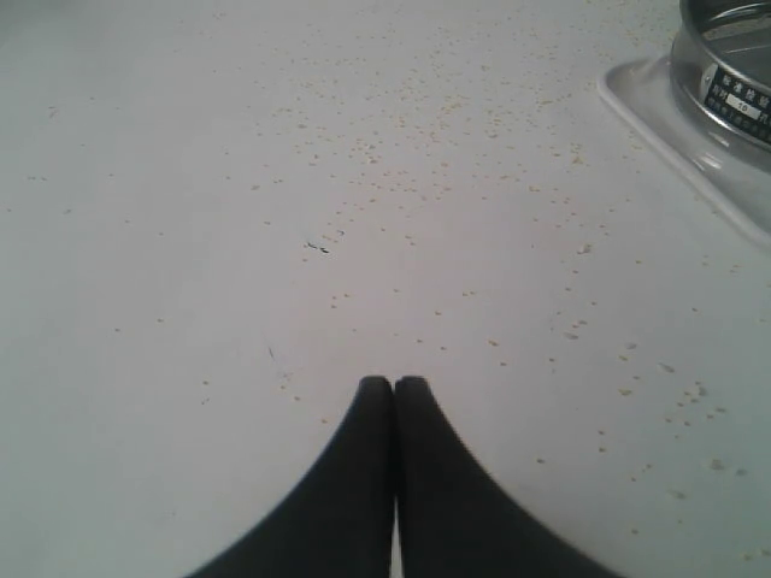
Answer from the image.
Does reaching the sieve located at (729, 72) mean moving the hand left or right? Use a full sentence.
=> With the gripper as reference, the sieve located at (729, 72) sits to the right.
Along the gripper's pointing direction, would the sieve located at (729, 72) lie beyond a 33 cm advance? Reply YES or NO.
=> NO
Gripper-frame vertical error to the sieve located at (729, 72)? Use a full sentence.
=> The TCP, moving up or down in the end effector's frame to center on the sieve located at (729, 72), needs to go 5.5 cm up.
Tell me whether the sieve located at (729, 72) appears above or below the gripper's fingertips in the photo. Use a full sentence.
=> In the photo, the sieve located at (729, 72) is above the gripper's fingertips.
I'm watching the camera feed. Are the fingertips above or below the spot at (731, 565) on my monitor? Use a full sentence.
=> The fingertips appear above the spot at (731, 565) in the photo.
